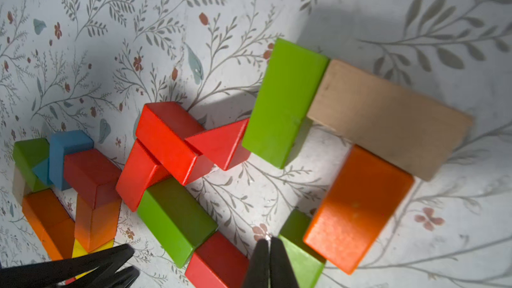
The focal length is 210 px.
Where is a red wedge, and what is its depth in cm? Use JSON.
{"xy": [222, 144], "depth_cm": 13.5}
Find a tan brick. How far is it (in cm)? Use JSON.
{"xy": [387, 118], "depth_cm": 9.3}
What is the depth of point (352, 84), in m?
0.10
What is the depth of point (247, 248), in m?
0.18
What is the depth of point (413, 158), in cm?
9.1
